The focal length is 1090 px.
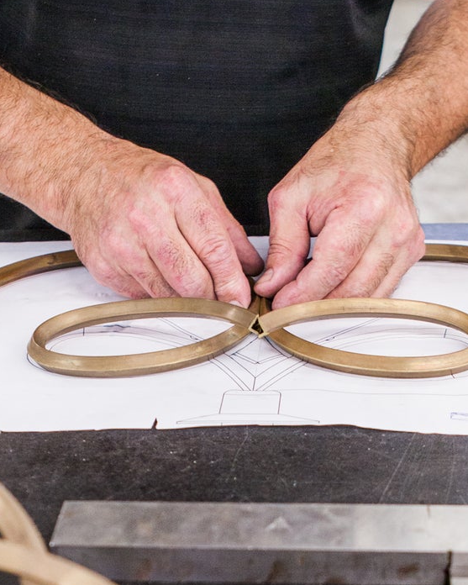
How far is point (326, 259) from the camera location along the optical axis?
2.92 ft

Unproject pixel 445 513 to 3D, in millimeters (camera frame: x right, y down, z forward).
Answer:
(113, 118, 578)

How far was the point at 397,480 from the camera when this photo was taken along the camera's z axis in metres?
0.68

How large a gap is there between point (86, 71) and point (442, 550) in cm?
71

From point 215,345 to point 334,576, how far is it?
11.5 inches

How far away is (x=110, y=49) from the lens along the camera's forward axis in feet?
3.62

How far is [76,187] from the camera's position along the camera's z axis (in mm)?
945

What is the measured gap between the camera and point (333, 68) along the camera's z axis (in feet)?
3.90

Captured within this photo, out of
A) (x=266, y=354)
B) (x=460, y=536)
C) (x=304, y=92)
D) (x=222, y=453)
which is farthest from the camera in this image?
(x=304, y=92)

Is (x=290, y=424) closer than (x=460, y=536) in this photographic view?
No

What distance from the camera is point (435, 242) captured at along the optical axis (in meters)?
1.05

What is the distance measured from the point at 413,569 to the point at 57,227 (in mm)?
548

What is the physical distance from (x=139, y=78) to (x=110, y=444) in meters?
0.51

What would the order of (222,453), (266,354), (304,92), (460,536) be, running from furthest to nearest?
(304,92) → (266,354) → (222,453) → (460,536)

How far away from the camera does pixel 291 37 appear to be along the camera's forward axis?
113 cm

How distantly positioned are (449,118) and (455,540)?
0.66 meters

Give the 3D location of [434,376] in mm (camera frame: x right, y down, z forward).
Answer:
(147, 62, 800)

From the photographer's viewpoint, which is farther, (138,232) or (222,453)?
(138,232)

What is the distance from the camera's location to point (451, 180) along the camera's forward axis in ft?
10.8

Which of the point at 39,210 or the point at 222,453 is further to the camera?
the point at 39,210

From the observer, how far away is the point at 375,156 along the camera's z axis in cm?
99

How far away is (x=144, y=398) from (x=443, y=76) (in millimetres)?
548

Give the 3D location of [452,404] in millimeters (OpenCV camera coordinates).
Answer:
(153, 79, 763)
